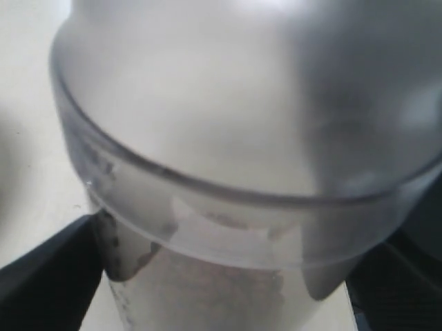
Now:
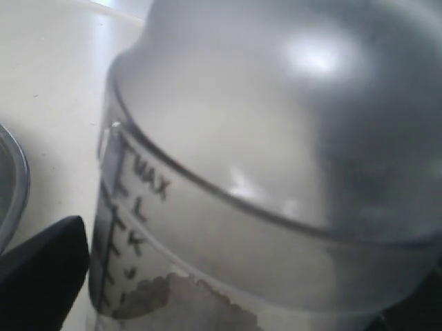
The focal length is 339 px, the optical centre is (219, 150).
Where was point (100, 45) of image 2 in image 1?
out of view
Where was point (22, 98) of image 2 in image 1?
out of view
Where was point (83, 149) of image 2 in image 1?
[37, 102]
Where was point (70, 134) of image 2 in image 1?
[21, 88]
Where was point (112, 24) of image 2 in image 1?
out of view
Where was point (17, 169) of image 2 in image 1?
out of view
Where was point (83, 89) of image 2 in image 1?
[27, 36]
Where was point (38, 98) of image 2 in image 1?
out of view
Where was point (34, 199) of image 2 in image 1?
out of view
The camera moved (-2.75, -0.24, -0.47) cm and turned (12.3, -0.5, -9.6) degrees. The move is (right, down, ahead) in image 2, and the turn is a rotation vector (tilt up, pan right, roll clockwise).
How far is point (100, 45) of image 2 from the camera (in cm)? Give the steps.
Match in image 1: out of view, so can't triangulate
Depth ≈ 48.9 cm
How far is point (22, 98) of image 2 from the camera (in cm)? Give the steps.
Match in image 1: out of view, so can't triangulate
Depth ≈ 32.7 cm
